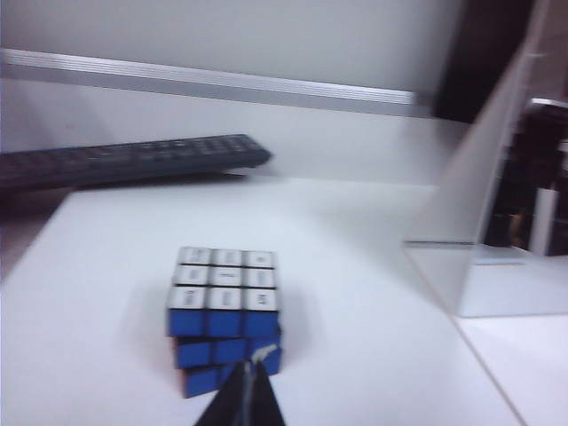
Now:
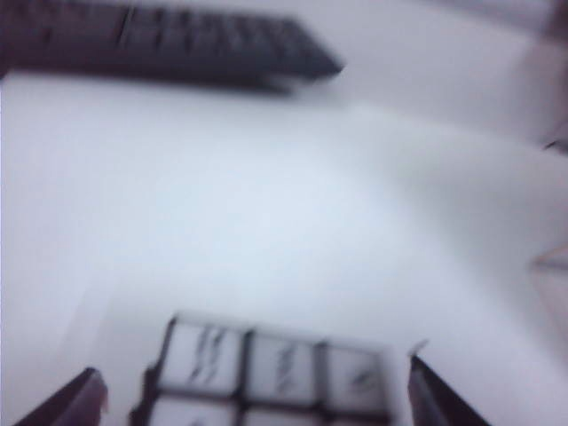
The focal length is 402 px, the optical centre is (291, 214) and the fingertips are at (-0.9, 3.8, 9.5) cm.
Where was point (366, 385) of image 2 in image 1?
[264, 260]
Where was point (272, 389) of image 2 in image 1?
[224, 262]
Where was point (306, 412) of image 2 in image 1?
[238, 267]
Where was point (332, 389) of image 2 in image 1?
[249, 261]
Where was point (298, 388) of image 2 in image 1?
[234, 261]
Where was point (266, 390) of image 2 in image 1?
[221, 262]
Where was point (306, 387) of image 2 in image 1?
[238, 261]
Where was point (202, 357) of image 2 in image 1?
[194, 255]
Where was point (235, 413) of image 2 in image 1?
[209, 267]
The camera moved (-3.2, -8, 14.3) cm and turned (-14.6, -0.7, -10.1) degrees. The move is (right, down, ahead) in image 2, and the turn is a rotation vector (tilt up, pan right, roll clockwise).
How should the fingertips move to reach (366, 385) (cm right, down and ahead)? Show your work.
Same point in image 1: (264, 260)
Lens distortion: small
Without the rotation = (264, 260) rotated by (14.6, 0.7, 10.1) degrees = (270, 152)
Shift in y = 152 − 385 = -233 px
Pixels from centre = 152 − 214 = -62 px
Depth = (focal length × move down − pixels from centre × move ahead) / shift = (402 × (-8) − (-62) × 14.3) / (-233) = (-3216 − (-886.6)) / (-233) = -2329.4 / (-233) = 10.0 cm
Right of the camera = (x − centre x) × depth / focal length = (366 − 291) × 10.0 / 402 = 1.9 cm
Down from the camera = (y − centre y) × depth / focal length = (385 − 214) × 10.0 / 402 = 4.3 cm
Offset = (right, down, depth) − fingertips = (1.9, 4.3, 10.0) − (-0.9, 3.8, 9.5) = (2.8, 0.5, 0.5) cm
Between the fingers? maybe
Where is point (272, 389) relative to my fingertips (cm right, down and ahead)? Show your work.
Same point in image 1: (224, 262)
Lens distortion: small
Without the rotation = (224, 262) rotated by (14.6, 0.7, 10.1) degrees = (230, 147)
Shift in y = 147 − 389 = -242 px
Pixels from centre = 147 − 214 = -67 px
Depth = (focal length × move down − pixels from centre × move ahead) / shift = (402 × (-8) − (-67) × 14.3) / (-242) = (-3216 − (-958.1)) / (-242) = -2257.9 / (-242) = 9.3 cm
Right of the camera = (x − centre x) × depth / focal length = (272 − 291) × 9.3 / 402 = -0.4 cm
Down from the camera = (y − centre y) × depth / focal length = (389 − 214) × 9.3 / 402 = 4.0 cm
Offset = (right, down, depth) − fingertips = (-0.4, 4.0, 9.3) − (-0.9, 3.8, 9.5) = (0.5, 0.2, -0.2) cm
Between the fingers? yes
